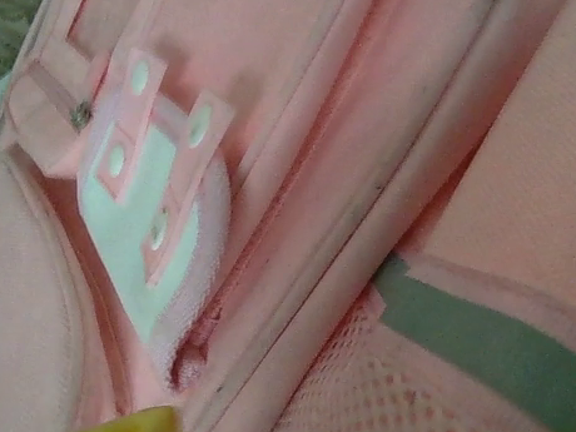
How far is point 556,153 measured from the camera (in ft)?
0.243

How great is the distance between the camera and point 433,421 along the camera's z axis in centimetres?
6.5

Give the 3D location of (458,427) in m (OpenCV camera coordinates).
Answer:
(0.022, 0.028, 0.062)

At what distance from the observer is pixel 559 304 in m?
0.062

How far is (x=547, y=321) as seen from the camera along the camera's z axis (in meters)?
0.062

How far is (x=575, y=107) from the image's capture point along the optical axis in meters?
0.076

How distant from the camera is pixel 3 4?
15.83 inches

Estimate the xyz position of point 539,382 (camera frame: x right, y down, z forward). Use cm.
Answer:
(3.1, 2.1, 5.9)

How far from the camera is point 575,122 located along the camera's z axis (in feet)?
0.246

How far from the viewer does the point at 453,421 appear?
0.063 meters

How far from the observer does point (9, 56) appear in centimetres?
45.0
